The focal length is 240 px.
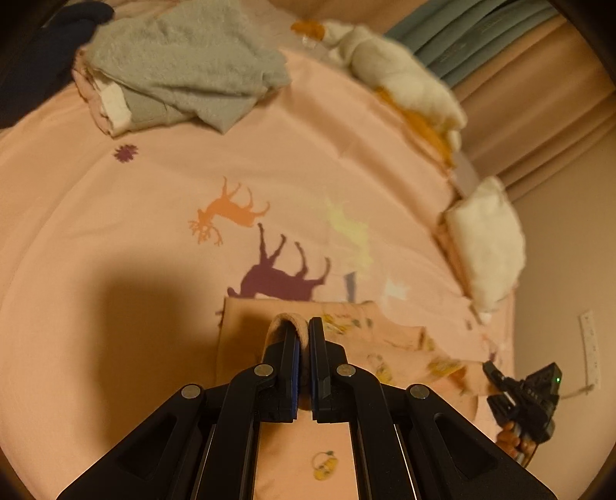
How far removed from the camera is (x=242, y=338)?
154 mm

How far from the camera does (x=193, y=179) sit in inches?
7.17

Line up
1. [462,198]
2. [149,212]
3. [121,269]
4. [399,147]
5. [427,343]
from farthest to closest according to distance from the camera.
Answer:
[462,198]
[399,147]
[427,343]
[149,212]
[121,269]

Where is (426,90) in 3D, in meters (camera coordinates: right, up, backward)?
(0.291, 0.425, -0.410)

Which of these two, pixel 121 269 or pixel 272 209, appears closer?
pixel 121 269

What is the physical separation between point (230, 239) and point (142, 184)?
0.090 meters

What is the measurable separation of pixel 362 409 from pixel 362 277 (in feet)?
0.657

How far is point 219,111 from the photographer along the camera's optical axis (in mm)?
213

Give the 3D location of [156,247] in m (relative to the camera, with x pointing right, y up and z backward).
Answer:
(-0.106, 0.011, -0.143)

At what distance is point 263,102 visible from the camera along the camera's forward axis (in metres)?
0.290

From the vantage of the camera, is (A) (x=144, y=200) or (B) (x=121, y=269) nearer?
(B) (x=121, y=269)

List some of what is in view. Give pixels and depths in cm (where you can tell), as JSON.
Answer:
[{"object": "peach printed garment", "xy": [385, 346]}, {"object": "bed", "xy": [347, 154], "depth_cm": 34.5}]

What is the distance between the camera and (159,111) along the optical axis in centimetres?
16.4

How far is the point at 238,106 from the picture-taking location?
229 millimetres

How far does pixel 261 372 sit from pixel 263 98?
355 mm

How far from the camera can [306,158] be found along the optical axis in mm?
292

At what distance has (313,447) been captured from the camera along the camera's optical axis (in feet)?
0.450

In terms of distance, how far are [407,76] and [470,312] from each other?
577 mm
